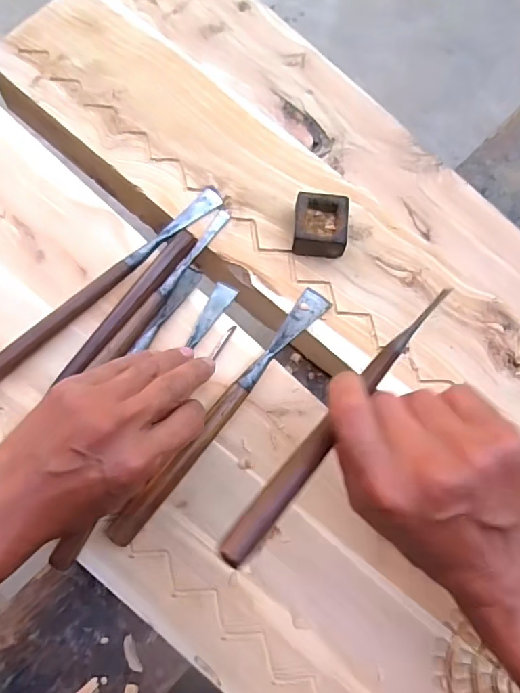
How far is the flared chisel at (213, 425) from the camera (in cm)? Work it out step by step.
Endpoints: (320, 295), (111, 542)
Physical span ~ 25.5 cm
Span in pixels = sqrt((320 - 111)**2 + (542 - 295)**2) = 324 px
Focal length ~ 470 px
Distance from the camera = focal length * physical span / span in pixels = 470 * 25.5 / 324 = 37.0 cm
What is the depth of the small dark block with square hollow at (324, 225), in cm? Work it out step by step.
Endpoints: (320, 193), (320, 257)
Physical span ~ 5.6 cm
Span in pixels = 257 - 193 = 64 px
Distance from the camera = focal length * physical span / span in pixels = 470 * 5.6 / 64 = 41.1 cm
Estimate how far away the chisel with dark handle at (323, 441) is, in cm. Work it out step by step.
Endpoints: (445, 288), (234, 568)
Physical span ~ 21.8 cm
Span in pixels = sqrt((445 - 234)**2 + (568 - 288)**2) = 351 px
Distance from the camera = focal length * physical span / span in pixels = 470 * 21.8 / 351 = 29.2 cm
